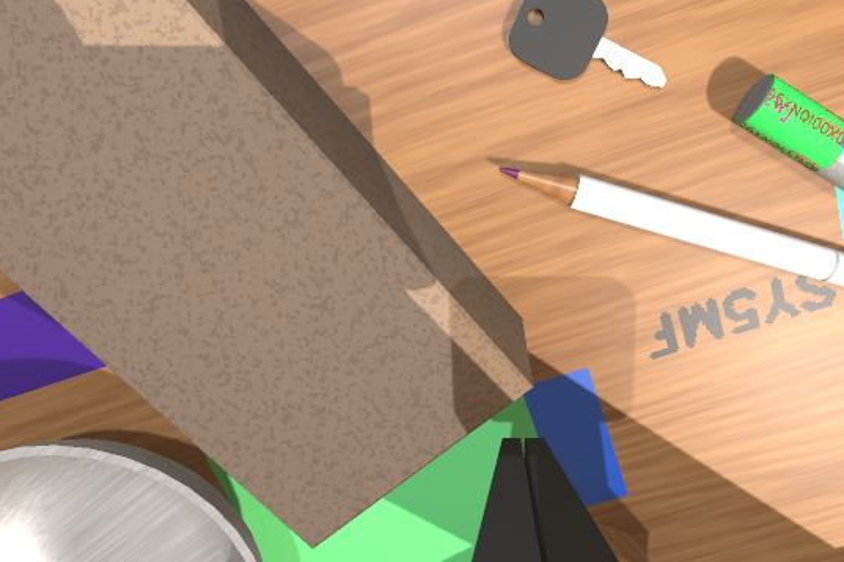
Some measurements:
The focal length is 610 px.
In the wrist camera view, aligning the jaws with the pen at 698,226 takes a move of 0.050m right and 0.042m up.
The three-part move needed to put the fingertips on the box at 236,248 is 0.060m left, 0.047m up and 0.009m forward.
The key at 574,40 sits 0.104m from the gripper's fingertips.
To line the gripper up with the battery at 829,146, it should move 0.079m right and 0.064m up.
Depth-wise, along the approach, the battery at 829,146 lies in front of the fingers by 0.038m.
